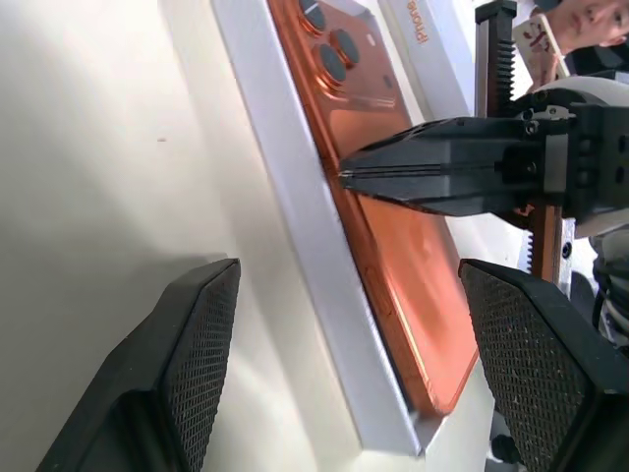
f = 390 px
Prompt: Is pixel 494,312 more remote from the camera than pixel 269,353?
A. No
B. Yes
Response: A.

Prompt: Is pixel 85,331 more remote from the camera than pixel 266,304?
A. No
B. Yes
Response: A.

Prompt: Is the white box at 316,228 more remote from the camera than pixel 582,348?
A. No
B. Yes
Response: B.

Prompt: Is pixel 364,370 more remote from the camera than pixel 28,171?
A. Yes
B. No
Response: A.

Prompt: The white box at 316,228 from pixel 364,370, distance (cm)? Round it.
Response: 5 cm

